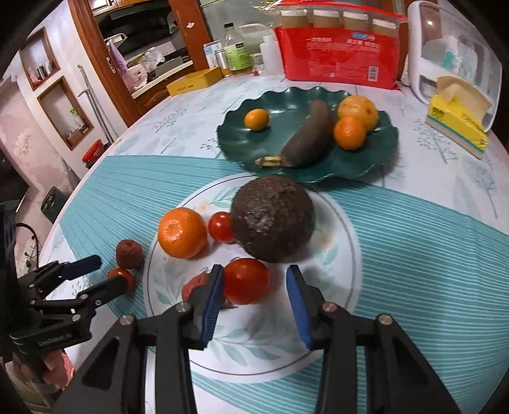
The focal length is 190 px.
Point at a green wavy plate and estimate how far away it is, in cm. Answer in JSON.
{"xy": [239, 140], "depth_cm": 23.8}
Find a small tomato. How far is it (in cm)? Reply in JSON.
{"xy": [220, 227], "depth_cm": 15.6}
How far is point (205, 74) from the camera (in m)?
0.462
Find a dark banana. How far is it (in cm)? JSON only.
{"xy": [307, 139], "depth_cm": 18.3}
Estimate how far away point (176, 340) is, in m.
0.054
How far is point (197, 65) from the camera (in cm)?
59.1
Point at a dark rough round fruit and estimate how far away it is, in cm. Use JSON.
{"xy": [273, 218], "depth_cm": 11.6}
